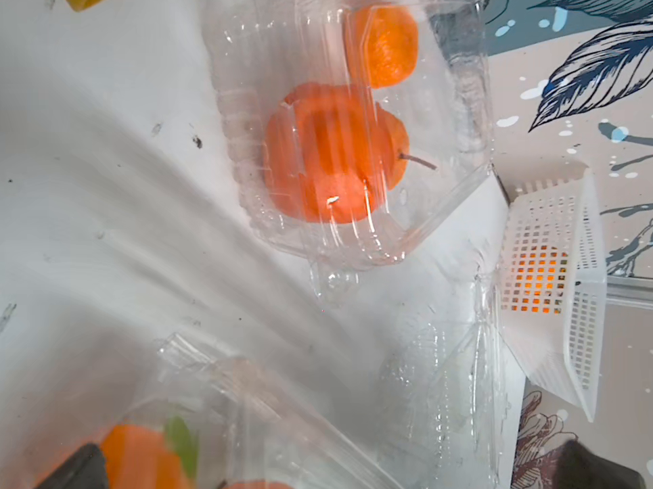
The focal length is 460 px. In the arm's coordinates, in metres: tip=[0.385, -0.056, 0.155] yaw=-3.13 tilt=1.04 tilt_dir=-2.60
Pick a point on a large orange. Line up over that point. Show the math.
Large orange: pixel (337, 143)
Where the gripper would land: (28, 341)
Gap right in the picture ≈ 0.115 m
Gap up in the picture ≈ 0.076 m
Picture right, in the arm's axes = (cos(yaw), sin(yaw)) = (cos(-3.13), sin(-3.13)) = (-1.000, -0.012)
Picture up, in the arm's axes = (-sin(yaw), cos(yaw)) = (0.012, -1.000)
Move = gap right × picture right + gap up × picture up = 0.115 × (-1.000, -0.012) + 0.076 × (0.012, -1.000) = (-0.114, -0.077) m
Goal = tip + move = (0.385, -0.056) + (-0.114, -0.077) = (0.271, -0.133) m
Distance to move = √((-0.114)² + (-0.077)²) = 0.138 m
Lined up already (within 0.02 m)? 0.138 ≥ 0.02, so no
